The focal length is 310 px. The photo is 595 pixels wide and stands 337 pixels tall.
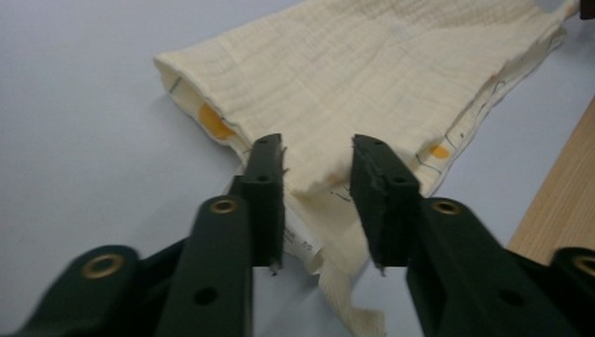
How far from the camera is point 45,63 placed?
176 mm

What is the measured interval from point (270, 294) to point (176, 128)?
0.099 metres

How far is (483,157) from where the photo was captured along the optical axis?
0.182 meters

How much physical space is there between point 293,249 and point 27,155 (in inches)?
5.39

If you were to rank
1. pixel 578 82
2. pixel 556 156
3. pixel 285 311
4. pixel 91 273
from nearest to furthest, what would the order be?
pixel 91 273 < pixel 285 311 < pixel 556 156 < pixel 578 82

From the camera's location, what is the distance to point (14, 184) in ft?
0.441

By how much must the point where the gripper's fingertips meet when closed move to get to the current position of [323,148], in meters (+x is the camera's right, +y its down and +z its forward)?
(0.003, -0.012, 0.036)

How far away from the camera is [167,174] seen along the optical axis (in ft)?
0.483

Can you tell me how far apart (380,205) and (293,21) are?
0.172 m

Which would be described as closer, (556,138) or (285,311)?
(285,311)

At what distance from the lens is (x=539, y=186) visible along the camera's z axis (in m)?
0.176

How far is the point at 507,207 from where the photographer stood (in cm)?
16.4

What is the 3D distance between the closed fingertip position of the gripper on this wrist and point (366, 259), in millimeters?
45

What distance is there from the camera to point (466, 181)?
0.169 metres

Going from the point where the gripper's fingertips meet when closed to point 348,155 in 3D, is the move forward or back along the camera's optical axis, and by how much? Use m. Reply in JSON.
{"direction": "forward", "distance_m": 0.029}

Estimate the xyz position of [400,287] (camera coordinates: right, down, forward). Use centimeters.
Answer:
(4.5, 5.2, 13.2)

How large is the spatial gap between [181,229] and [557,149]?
0.232 meters

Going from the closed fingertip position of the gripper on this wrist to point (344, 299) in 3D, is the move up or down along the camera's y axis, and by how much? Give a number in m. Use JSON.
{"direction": "down", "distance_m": 0.047}

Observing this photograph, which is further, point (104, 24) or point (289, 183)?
point (104, 24)

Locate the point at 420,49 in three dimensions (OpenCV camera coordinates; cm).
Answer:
(9.1, -8.8, 22.6)

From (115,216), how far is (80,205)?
0.66 inches

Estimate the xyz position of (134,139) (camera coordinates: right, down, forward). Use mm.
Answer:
(-84, -15, 156)

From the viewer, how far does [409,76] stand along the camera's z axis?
20.6cm

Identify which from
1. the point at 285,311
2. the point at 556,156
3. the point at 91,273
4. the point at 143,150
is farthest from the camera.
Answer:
the point at 556,156

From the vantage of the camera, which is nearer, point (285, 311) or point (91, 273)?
point (91, 273)

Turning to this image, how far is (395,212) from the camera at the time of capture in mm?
78

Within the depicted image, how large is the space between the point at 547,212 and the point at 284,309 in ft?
0.521
